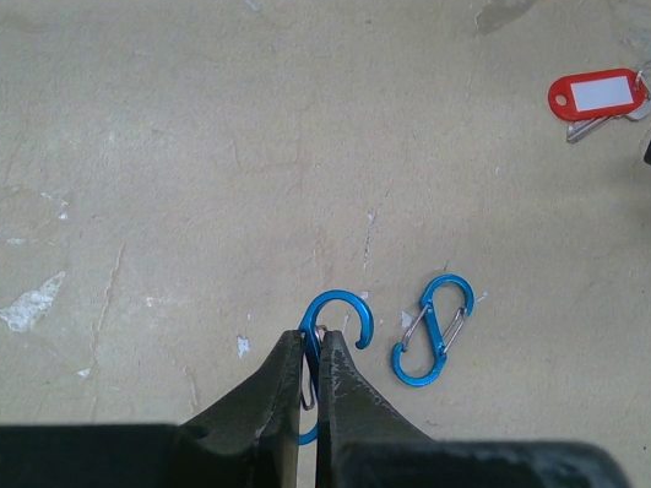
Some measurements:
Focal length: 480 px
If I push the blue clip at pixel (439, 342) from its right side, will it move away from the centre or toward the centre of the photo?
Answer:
toward the centre
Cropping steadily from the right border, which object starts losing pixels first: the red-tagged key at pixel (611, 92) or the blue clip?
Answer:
the red-tagged key
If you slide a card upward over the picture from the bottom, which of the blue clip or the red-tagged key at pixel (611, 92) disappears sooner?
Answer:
the blue clip
